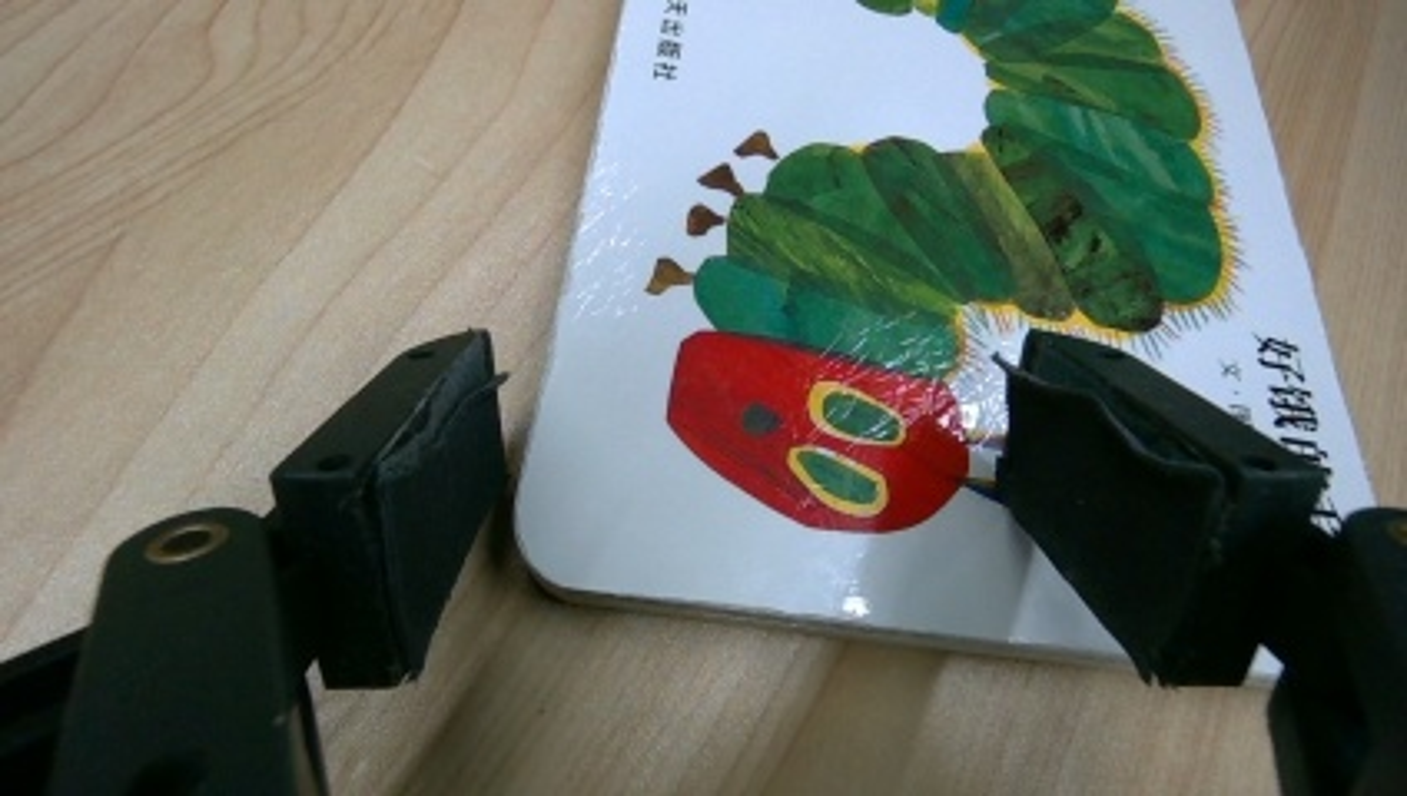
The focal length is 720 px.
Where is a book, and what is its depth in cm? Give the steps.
Pixel: (900, 180)
Endpoints: (555, 330), (1322, 330)
Apparent size = 1322 - 555 = 767 px
Physical size ~ 12.4 cm
Depth = focal length * physical size / apparent size = 720 * 12.4 / 767 = 11.6 cm
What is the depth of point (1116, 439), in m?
0.07
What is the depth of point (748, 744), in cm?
9.3
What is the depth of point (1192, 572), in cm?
6.6
